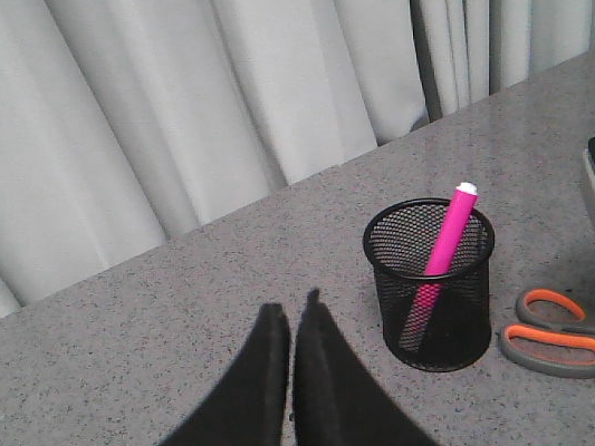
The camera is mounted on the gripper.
nearer the camera, point <260, 281> or point <587, 127>: Point <260, 281>.
point <479, 168> z-depth: 24in.
est. distance point <382, 301> to point <106, 194>: 11in.
